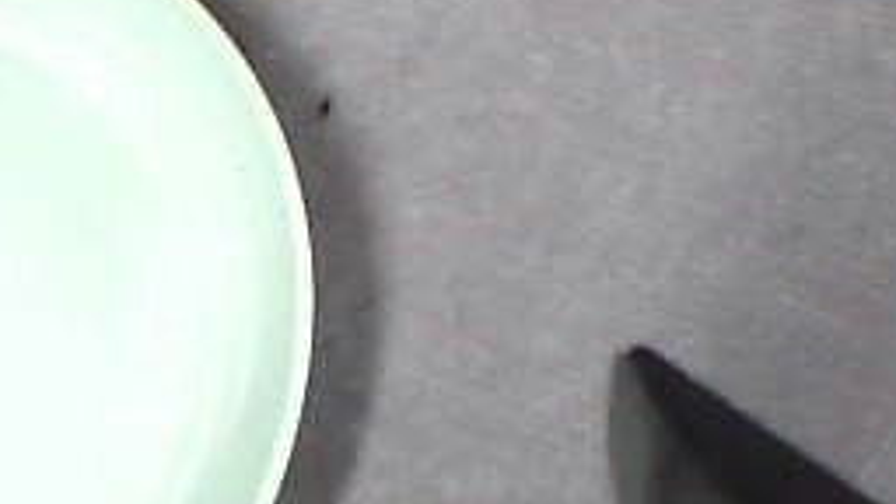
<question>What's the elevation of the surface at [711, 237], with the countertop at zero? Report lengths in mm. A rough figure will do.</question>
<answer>~0 millimetres.</answer>
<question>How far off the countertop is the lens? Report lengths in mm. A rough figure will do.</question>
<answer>~324 millimetres.</answer>
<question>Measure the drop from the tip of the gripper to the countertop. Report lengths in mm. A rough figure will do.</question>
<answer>~201 millimetres.</answer>
